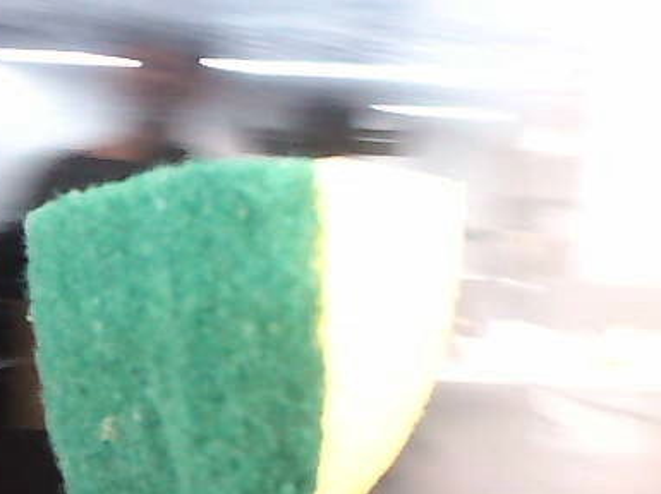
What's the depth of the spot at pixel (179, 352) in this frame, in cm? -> 8.2 cm.
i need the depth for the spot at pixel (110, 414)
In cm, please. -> 9.0 cm.
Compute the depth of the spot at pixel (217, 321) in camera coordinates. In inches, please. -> 3.2 in.
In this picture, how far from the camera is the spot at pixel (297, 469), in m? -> 0.081 m.
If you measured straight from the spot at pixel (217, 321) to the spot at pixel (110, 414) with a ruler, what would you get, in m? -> 0.020 m.
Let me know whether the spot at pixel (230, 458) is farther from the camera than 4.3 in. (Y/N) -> N.
